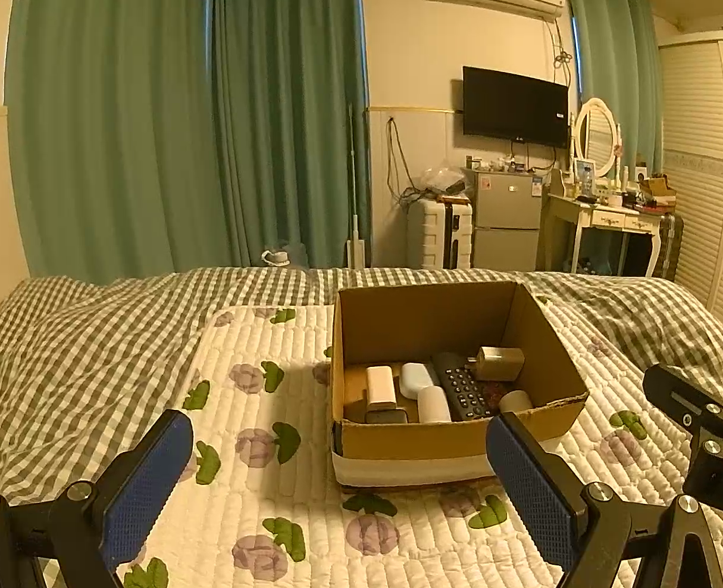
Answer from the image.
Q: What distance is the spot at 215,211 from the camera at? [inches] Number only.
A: 80.0
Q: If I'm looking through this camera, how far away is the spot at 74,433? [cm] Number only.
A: 24.5
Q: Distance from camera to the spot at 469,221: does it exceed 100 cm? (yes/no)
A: yes
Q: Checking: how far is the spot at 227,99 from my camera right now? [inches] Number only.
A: 74.9
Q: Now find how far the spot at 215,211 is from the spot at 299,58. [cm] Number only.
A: 107.8
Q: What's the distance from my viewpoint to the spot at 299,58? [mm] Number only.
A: 1866
